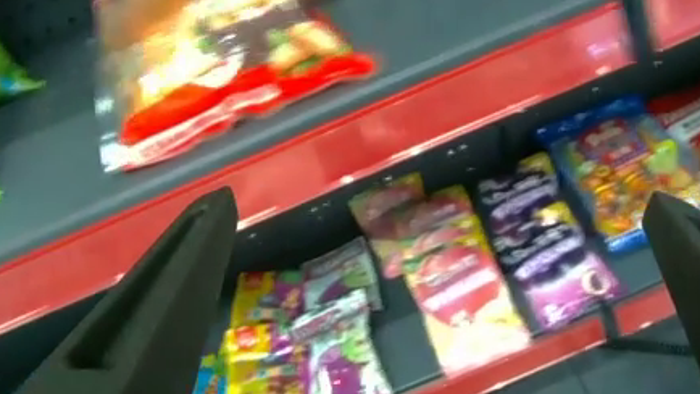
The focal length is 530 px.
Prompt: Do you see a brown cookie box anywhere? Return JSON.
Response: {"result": false}

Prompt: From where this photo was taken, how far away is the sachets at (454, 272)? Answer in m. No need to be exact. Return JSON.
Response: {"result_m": 0.66}

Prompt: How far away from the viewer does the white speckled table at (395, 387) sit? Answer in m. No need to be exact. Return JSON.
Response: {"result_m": null}

